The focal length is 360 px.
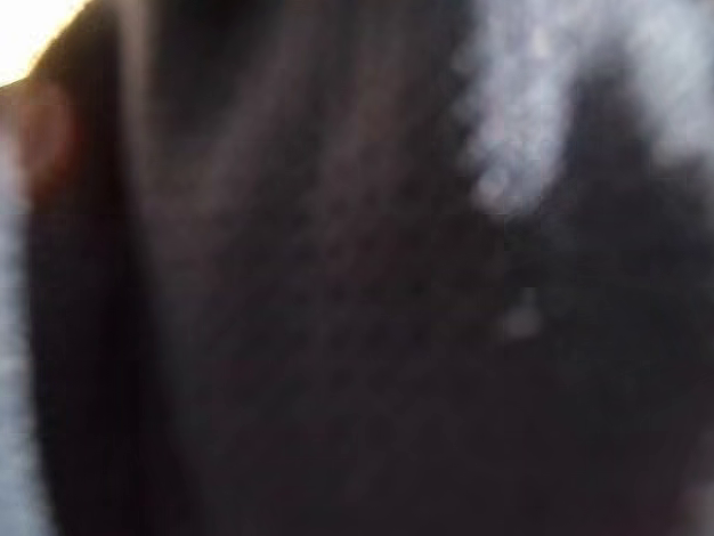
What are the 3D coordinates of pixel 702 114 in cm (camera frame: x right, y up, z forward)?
(7.2, 3.2, 7.4)

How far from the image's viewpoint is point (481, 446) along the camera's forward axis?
0.067m

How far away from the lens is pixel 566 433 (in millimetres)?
67

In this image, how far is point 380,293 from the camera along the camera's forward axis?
7.5 cm

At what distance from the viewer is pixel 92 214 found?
3.34 inches

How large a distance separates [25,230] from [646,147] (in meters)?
0.135

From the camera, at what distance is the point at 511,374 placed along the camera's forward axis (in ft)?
0.232

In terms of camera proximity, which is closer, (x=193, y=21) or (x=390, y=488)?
(x=390, y=488)

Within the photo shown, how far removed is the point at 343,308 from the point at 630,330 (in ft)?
0.191

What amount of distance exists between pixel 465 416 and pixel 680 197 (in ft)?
0.209

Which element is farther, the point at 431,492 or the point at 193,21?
the point at 193,21

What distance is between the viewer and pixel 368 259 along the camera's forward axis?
76mm

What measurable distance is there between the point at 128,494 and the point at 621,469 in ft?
0.326

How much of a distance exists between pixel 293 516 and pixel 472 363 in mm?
45

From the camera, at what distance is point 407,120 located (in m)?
0.078

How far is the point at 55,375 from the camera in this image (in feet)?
0.254

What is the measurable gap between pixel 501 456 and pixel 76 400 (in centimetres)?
8.9

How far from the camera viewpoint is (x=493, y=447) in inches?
2.63

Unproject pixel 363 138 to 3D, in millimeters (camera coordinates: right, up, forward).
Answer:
(1, 28, 79)

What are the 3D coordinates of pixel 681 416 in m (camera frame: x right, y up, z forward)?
(0.061, -0.028, 0.065)
